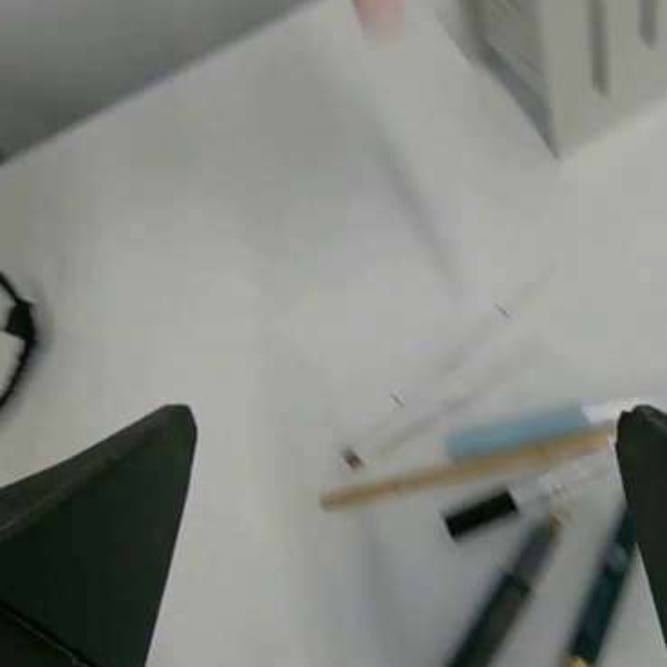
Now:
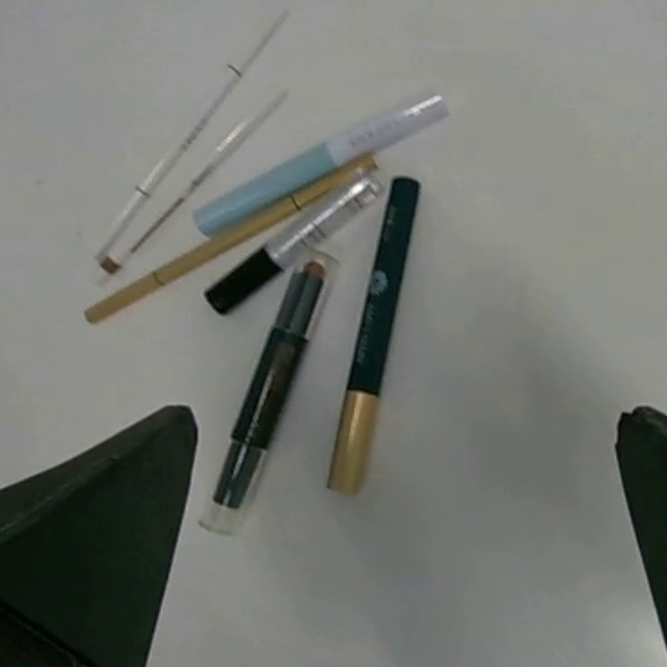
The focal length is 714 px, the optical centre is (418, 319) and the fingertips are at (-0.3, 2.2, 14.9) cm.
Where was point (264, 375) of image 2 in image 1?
[484, 613]
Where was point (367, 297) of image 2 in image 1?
[603, 568]
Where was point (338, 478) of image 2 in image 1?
out of view
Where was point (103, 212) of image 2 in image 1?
[355, 406]
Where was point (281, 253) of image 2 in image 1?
[521, 497]
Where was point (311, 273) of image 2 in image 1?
[546, 525]
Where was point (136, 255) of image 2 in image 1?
[381, 459]
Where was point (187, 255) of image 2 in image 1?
[429, 473]
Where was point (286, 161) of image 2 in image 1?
[541, 411]
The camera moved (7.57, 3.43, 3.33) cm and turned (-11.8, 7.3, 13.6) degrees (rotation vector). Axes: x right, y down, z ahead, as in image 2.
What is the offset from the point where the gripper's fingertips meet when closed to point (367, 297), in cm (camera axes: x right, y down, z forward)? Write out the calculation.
Same point in image 1: (603, 568)
Lens distortion: small
Without the rotation = (603, 568) rotated by (11.8, -7.3, -13.6) degrees = (536, 373)
Disparity in x = 536 - 367 = 169 px
Pixels from centre = 536 - 418 = 118 px
Depth = (focal length × move right - pixels from centre × move ahead) / disparity = (714 × 7.57 - 118 × 3.33) / 169 = (5404.98 - 392.94) / 169 = 5012.04 / 169 = 29.7 cm
Right of the camera = (x - centre x) × depth / focal length = (367 - 418) × 29.7 / 714 = -2.1 cm
Down from the camera = (y - centre y) × depth / focal length = (297 - 319) × 29.7 / 714 = -0.9 cm
From the fingertips = (right, down, depth) - fingertips = (-2.1, -0.9, 29.7) - (-0.3, 2.2, 14.9) = (-1.8, -3.1, 14.8) cm
Would closing now pinch that exact spot? no
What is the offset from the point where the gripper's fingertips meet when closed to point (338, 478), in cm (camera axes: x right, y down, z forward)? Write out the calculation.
Same point in image 1: out of view, so can't triangulate
Estimated depth ≈ 27.8 cm
Right of the camera = (x - centre x) × depth / focal length = (338 - 418) × 27.8 / 714 = -3.1 cm
Down from the camera = (y - centre y) × depth / focal length = (478 - 319) × 27.8 / 714 = 6.2 cm
From the fingertips = (right, down, depth) - fingertips = (-3.1, 6.2, 27.8) - (-0.3, 2.2, 14.9) = (-2.8, 4.0, 12.9) cm
Would closing now pinch that exact spot? no
